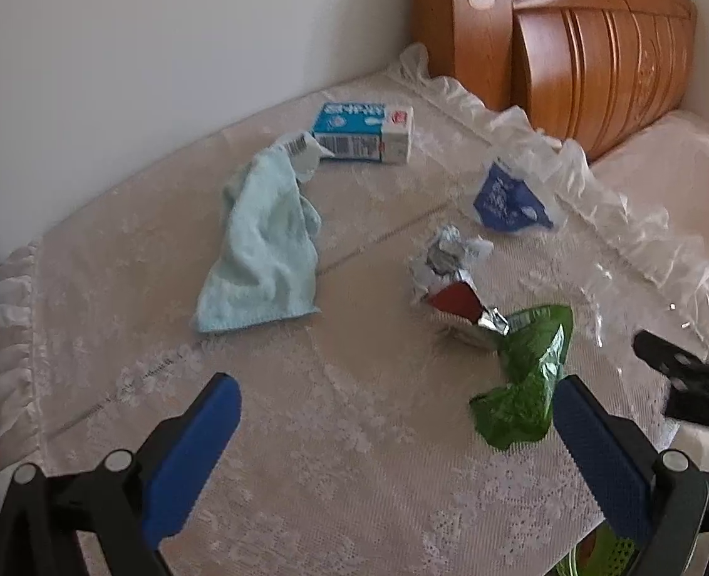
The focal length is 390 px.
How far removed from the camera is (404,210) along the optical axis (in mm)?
368

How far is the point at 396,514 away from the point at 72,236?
0.471 m

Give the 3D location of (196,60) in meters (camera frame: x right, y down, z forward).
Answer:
(-0.207, -0.283, 0.398)

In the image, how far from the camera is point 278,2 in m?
0.394

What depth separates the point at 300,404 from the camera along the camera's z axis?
0.270 meters

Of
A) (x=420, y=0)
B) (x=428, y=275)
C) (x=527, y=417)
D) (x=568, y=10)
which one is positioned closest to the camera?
(x=527, y=417)

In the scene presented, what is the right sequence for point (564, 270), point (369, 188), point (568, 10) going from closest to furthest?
point (564, 270)
point (369, 188)
point (568, 10)

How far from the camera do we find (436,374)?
0.905 ft

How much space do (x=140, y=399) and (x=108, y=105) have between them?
351 millimetres

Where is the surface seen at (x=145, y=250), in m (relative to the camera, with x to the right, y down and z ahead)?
(-0.223, -0.038, 0.366)

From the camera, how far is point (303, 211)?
32.1cm

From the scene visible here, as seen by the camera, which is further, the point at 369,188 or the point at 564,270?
the point at 369,188

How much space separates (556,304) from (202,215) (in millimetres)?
352

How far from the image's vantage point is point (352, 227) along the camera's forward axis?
0.360m

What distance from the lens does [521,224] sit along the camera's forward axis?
32.9 centimetres

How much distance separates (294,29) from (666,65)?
1154mm

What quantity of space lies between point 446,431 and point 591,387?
12.3 centimetres

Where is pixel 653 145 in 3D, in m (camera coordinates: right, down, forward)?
(0.953, -0.462, 0.906)

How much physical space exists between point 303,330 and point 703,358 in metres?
0.374

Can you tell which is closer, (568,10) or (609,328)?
(609,328)

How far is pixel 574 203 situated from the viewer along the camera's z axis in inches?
14.07

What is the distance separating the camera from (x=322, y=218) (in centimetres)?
37.0
